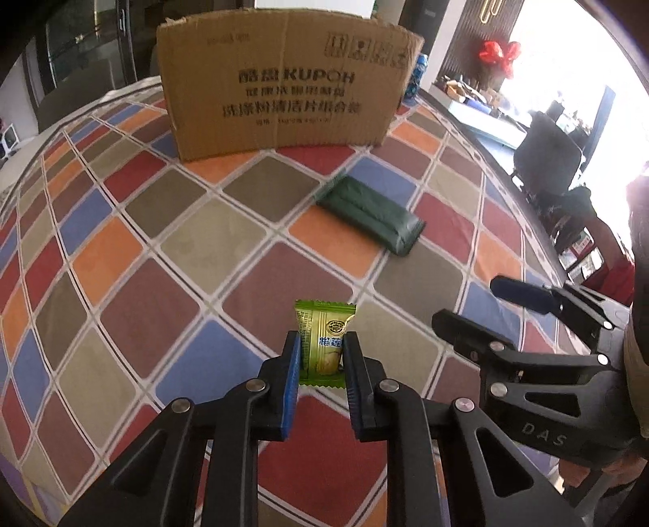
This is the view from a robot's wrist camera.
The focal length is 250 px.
Prompt: So how long's the dark green snack pack (millimetres)? No need to be exact. Tell me briefly.
Response: I'd say 89 millimetres.

Prompt: Which is the closer of the two, the small light-green snack packet or the dark green snack pack? Tell me briefly.
Response: The small light-green snack packet is nearer.

